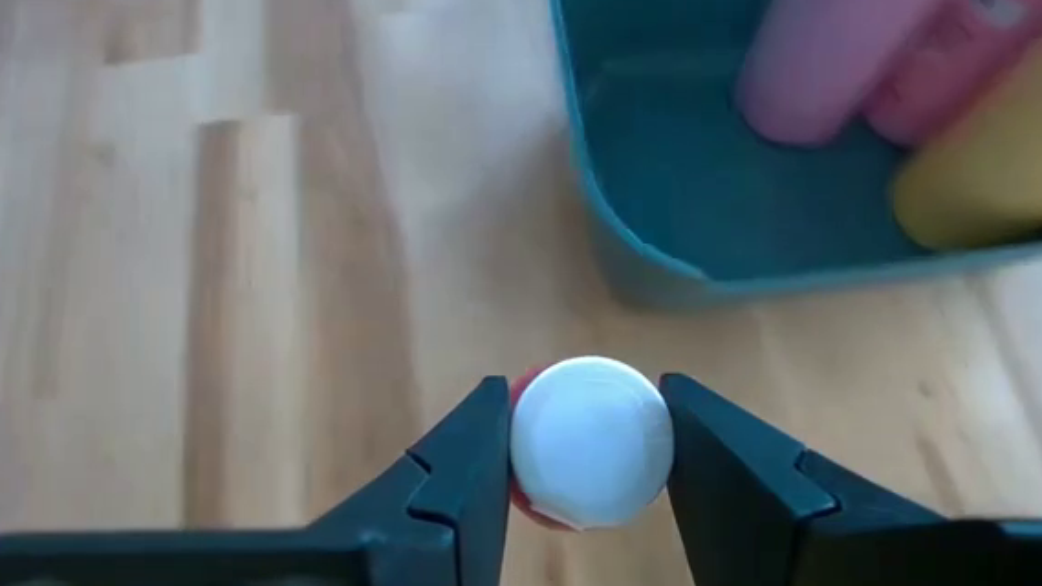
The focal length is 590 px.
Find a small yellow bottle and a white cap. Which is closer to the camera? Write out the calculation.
Small yellow bottle: at (1011, 173), depth ≈ 18.6 cm
White cap: at (592, 422), depth ≈ 9.4 cm
Comparison: 9.4 < 18.6
Answer: white cap
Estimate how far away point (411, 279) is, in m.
0.236
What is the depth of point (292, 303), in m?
0.233
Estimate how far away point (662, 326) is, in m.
0.228
